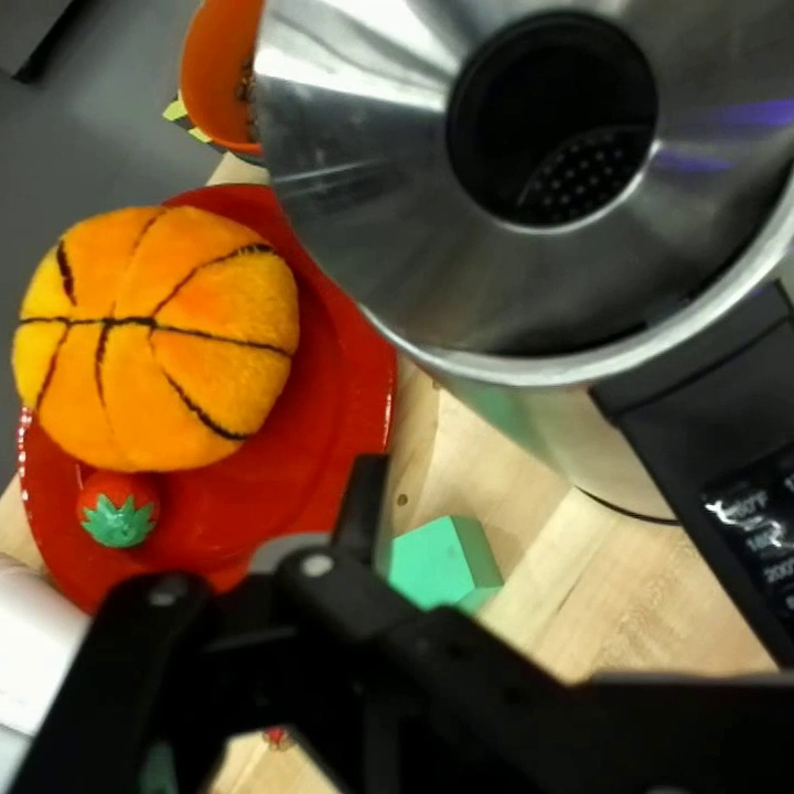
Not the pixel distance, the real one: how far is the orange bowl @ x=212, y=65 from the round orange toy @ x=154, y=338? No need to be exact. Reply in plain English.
About 18 centimeters apart.
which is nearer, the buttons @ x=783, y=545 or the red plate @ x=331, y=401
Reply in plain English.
The buttons.
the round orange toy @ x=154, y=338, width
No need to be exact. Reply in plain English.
14 centimeters wide.
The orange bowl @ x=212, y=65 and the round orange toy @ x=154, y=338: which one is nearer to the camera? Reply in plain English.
The round orange toy is closest.
